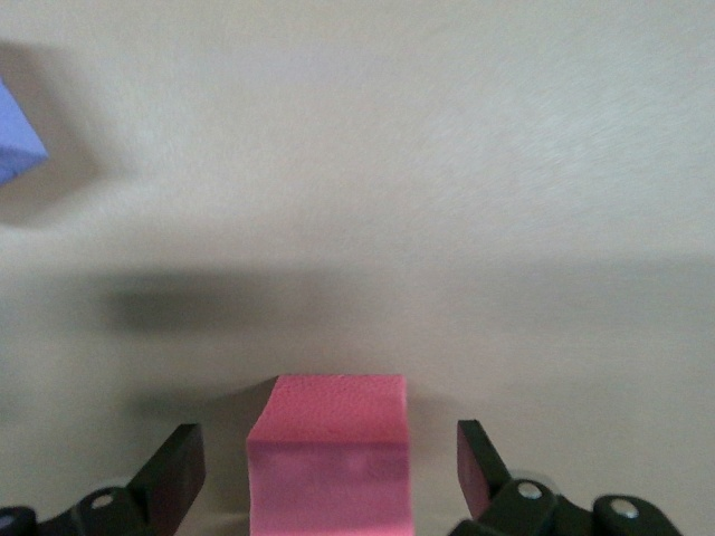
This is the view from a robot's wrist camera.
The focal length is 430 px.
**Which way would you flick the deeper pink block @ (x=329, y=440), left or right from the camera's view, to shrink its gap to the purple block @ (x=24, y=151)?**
Left.

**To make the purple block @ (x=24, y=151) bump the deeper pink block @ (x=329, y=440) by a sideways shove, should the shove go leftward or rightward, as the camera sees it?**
Rightward.

